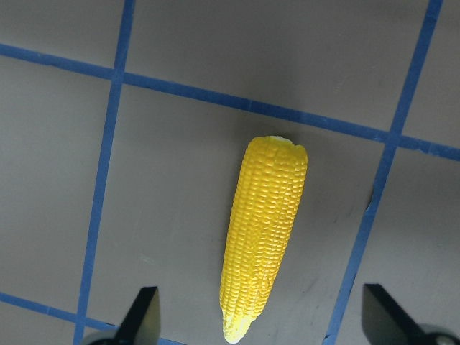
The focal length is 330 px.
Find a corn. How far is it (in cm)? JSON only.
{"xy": [274, 167], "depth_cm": 23.7}
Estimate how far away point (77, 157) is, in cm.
29.9
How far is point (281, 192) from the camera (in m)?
0.241
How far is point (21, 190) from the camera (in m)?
0.310
